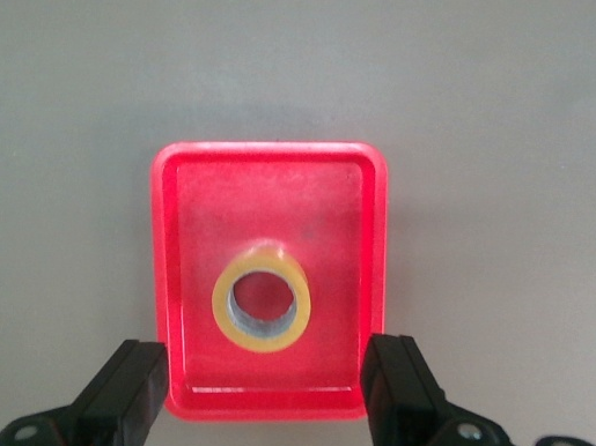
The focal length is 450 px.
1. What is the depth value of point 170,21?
49.7 cm
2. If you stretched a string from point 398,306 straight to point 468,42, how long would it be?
32.3 cm
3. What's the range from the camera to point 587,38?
50.5 cm
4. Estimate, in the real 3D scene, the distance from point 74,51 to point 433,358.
56.5 cm
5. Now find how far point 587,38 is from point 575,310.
32.6 cm
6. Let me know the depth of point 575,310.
55.7 cm
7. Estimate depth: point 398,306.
55.5 cm
